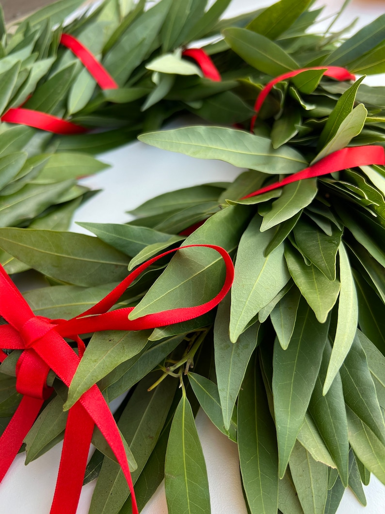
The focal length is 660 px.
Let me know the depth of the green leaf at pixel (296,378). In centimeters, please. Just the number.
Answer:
30.5
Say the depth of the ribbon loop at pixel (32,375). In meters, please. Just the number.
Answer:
0.315
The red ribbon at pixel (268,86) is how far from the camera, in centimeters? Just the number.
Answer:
39.7
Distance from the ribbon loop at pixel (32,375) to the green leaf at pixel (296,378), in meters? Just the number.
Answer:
0.125
